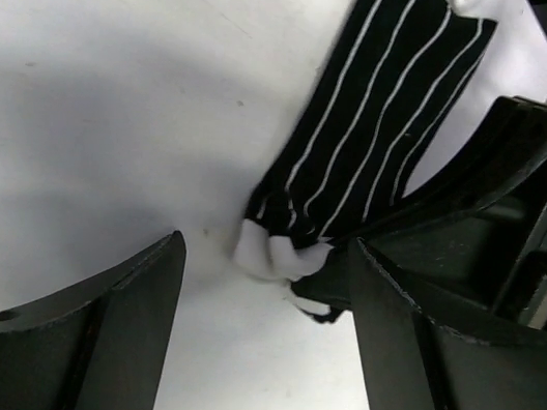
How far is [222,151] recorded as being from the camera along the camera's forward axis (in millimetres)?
149

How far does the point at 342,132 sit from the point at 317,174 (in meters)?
0.021

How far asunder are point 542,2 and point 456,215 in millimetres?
92

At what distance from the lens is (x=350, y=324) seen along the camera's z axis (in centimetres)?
24.1

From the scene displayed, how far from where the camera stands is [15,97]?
0.109 meters

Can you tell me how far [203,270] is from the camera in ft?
0.545

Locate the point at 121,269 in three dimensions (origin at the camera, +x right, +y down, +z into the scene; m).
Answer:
(-0.040, 0.017, 0.106)

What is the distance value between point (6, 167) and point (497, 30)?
0.232 meters

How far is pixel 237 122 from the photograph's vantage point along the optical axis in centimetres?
14.8

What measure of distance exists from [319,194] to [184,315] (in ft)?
0.251

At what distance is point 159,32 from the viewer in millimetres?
122

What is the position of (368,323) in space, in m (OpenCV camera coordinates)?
(0.026, 0.033, 0.113)

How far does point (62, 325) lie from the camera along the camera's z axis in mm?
70

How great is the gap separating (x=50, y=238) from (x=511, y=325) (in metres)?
0.127

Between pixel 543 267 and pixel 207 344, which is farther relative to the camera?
pixel 207 344

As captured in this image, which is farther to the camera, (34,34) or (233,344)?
(233,344)

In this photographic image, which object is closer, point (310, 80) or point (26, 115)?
point (26, 115)

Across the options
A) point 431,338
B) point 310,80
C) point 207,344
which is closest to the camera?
point 431,338

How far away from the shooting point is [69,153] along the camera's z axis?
122mm

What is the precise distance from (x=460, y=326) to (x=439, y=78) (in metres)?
0.149

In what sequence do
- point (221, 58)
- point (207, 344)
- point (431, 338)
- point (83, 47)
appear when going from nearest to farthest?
point (431, 338) → point (83, 47) → point (221, 58) → point (207, 344)

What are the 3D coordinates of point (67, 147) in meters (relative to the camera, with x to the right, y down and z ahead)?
(-0.061, -0.017, 0.121)

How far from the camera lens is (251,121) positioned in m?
0.151
